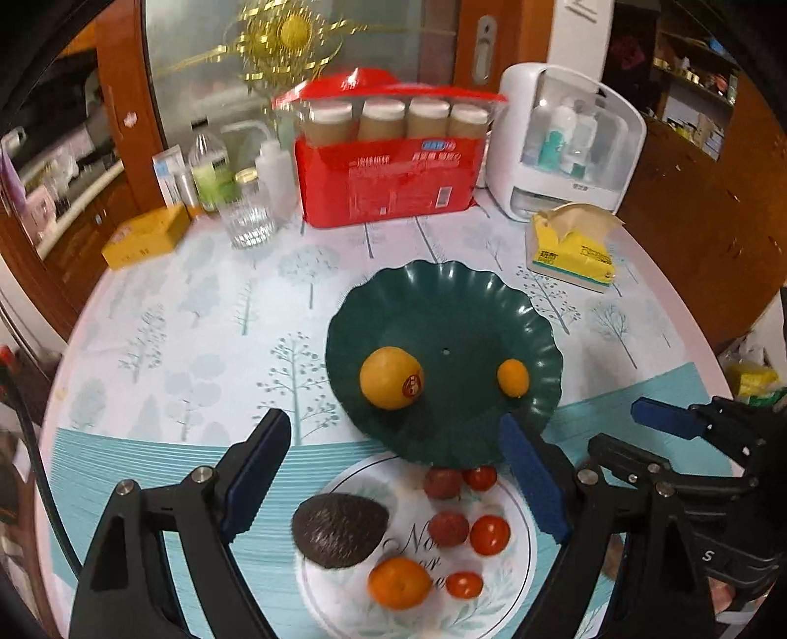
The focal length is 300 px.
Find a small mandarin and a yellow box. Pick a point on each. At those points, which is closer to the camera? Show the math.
Small mandarin: pixel (513, 377), depth ≈ 26.5 cm
Yellow box: pixel (145, 236), depth ≈ 38.4 cm
Compare the depths: 26.5 < 38.4
Closer: small mandarin
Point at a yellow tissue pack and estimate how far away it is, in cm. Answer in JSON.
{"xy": [573, 251], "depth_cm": 35.7}
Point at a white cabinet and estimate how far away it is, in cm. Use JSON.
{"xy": [566, 143], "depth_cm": 40.2}
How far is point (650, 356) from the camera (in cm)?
31.7
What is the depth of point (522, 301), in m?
0.33
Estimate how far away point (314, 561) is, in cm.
15.8
